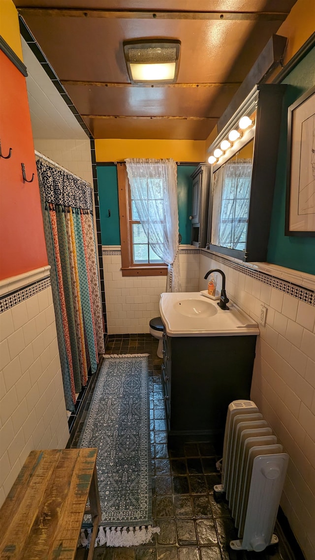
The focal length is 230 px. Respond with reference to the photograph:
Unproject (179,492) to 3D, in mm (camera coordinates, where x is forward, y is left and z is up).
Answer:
(1295, -128, -1218)

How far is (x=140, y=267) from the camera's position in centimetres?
288

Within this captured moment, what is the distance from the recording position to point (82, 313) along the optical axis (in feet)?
6.89

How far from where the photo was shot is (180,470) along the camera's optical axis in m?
1.41

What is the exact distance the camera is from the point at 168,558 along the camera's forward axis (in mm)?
1030

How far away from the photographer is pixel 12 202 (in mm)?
1008

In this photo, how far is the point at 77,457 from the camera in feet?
3.42

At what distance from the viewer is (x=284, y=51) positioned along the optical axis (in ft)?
3.51

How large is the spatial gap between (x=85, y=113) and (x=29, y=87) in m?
0.51

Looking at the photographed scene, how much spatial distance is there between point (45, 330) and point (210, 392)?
1.09 metres

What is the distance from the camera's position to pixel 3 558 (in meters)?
0.72

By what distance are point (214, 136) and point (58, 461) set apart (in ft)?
9.20

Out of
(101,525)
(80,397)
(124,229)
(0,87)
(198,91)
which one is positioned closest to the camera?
(0,87)

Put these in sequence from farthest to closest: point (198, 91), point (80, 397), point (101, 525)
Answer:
point (80, 397)
point (198, 91)
point (101, 525)

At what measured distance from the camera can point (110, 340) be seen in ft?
9.81

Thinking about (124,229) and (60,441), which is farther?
(124,229)

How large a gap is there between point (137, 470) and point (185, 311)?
3.57 feet

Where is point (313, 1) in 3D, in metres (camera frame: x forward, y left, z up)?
(0.92, -0.64, 1.13)

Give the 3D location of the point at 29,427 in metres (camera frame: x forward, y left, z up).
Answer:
(1.08, 0.61, -0.71)

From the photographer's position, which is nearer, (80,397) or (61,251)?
(61,251)

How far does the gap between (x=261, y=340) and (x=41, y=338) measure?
4.10 ft

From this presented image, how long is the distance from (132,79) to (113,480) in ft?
8.42

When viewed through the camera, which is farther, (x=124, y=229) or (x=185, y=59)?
(x=124, y=229)
